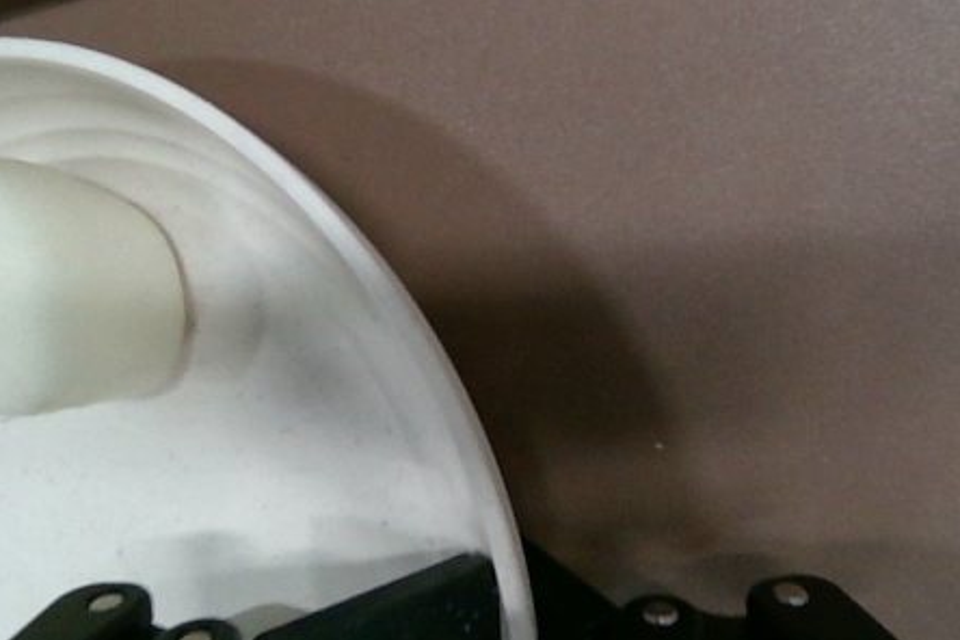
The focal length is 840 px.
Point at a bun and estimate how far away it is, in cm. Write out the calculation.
Position in the image: (7, 284)
Opposite edges: (22, 163), (22, 414)
Span in the image = 414 - 163 = 251 px
Real span ~ 4.0 cm
Depth = focal length * real span / span in the image = 840 * 4.0 / 251 = 13.4 cm
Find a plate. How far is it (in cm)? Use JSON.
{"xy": [355, 437], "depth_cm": 15.0}
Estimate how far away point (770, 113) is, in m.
0.13
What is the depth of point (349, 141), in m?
0.15
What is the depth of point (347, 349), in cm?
14.8
